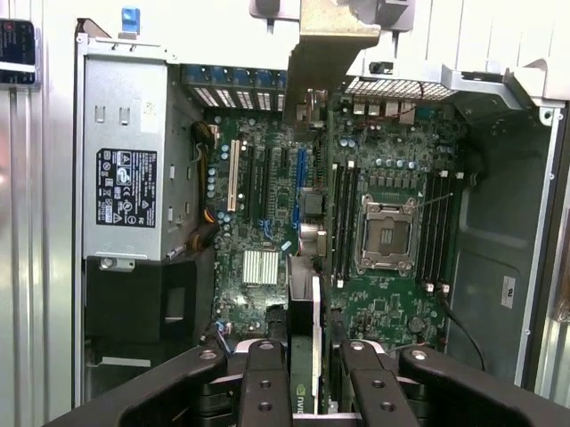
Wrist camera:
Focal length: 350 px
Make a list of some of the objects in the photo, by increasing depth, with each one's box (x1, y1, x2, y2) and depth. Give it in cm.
black electronic device: [0, 19, 39, 86]; 41.9 cm
black RAM slot: [260, 148, 272, 220]; 42.9 cm
black RAM slot: [242, 146, 255, 220]; 43.0 cm
black RAM slot: [332, 165, 346, 277]; 43.7 cm
green motherboard: [206, 104, 466, 349]; 43.8 cm
black RAM slot: [433, 178, 452, 281]; 44.0 cm
black RAM slot: [341, 167, 360, 281]; 44.1 cm
silver heatsink: [242, 251, 279, 286]; 44.2 cm
silver CPU socket: [354, 194, 418, 277]; 44.2 cm
black RAM slot: [337, 167, 354, 280]; 44.2 cm
black RAM slot: [427, 177, 445, 283]; 44.3 cm
black RAM slot: [416, 176, 435, 283]; 44.7 cm

